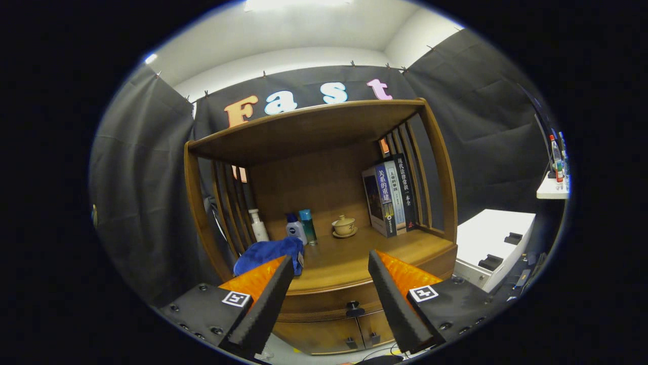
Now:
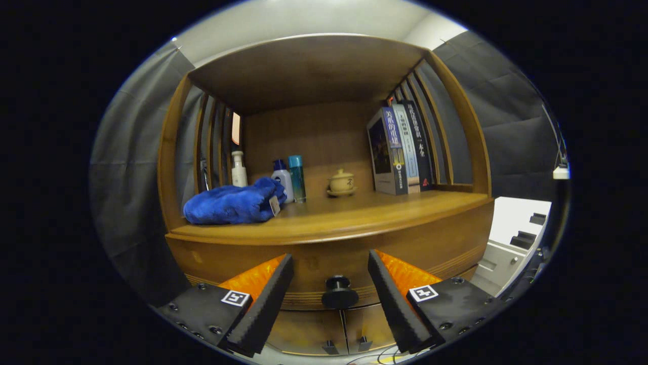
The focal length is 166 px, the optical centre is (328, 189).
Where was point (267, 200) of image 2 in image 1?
[295, 258]
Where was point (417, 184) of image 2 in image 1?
[404, 228]
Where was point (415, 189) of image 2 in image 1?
[402, 231]
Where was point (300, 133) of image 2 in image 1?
[303, 182]
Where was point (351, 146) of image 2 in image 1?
[348, 190]
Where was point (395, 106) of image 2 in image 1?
[386, 164]
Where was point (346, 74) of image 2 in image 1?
[340, 132]
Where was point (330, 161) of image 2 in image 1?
[332, 207]
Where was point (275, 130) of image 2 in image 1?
[280, 180]
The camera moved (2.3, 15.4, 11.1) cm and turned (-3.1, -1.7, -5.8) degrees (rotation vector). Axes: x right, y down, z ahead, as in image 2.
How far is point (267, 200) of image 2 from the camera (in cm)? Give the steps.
Same point in image 1: (295, 258)
Lens distortion: too large to triangulate
Depth ≈ 29.4 cm
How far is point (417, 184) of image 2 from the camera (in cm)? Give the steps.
Same point in image 1: (404, 228)
Lens distortion: too large to triangulate
Depth ≈ 37.2 cm
